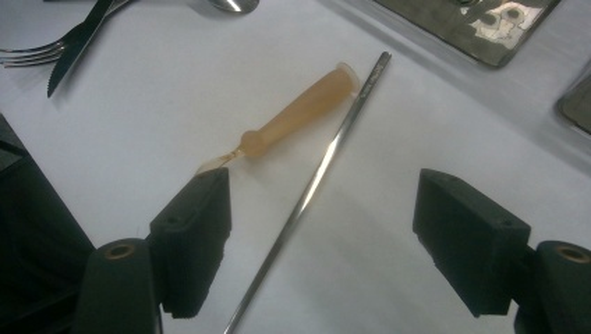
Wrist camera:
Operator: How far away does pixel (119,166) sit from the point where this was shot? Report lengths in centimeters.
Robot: 18.7 cm.
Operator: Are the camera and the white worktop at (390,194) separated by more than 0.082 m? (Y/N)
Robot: Y.
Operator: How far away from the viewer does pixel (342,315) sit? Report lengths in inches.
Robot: 5.8 in.
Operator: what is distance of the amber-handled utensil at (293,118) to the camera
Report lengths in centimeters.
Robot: 18.4 cm.
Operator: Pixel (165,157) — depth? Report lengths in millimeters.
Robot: 187 mm.
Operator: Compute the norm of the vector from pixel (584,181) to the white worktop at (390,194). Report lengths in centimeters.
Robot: 10.4 cm.
